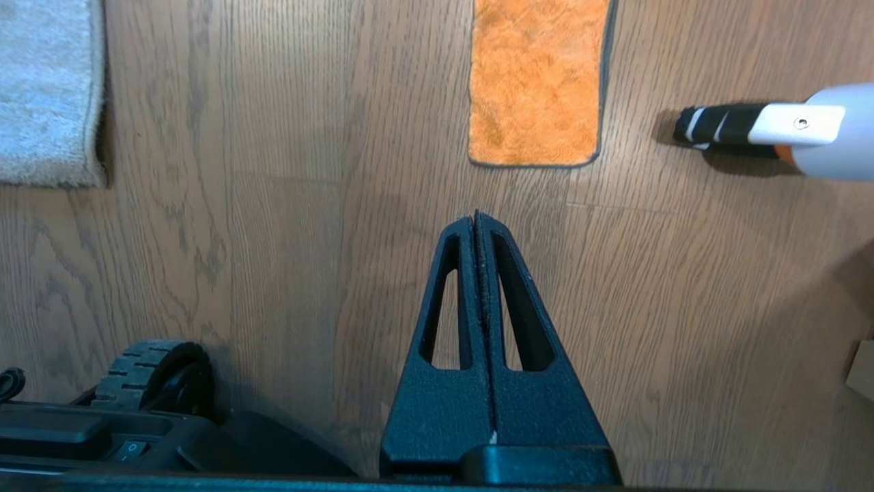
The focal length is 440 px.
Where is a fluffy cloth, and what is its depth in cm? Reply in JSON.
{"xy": [50, 28], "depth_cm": 47.1}
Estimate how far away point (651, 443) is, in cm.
54.6
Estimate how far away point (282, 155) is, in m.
0.49
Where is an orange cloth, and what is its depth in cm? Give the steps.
Pixel: (538, 36)
Edge pixels: (470, 78), (600, 85)
Size in the image = √((600 - 470)² + (85 - 78)²) = 130 px
Physical size ≈ 13.5 cm
Distance = focal length × physical size / size in the image = 440 × 13.5 / 130 = 45.7 cm
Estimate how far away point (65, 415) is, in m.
0.36
